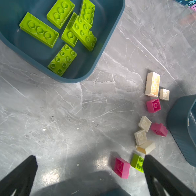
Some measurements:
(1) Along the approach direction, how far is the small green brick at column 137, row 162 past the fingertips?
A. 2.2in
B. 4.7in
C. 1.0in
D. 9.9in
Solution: B
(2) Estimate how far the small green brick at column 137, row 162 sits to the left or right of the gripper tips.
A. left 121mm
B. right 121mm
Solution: B
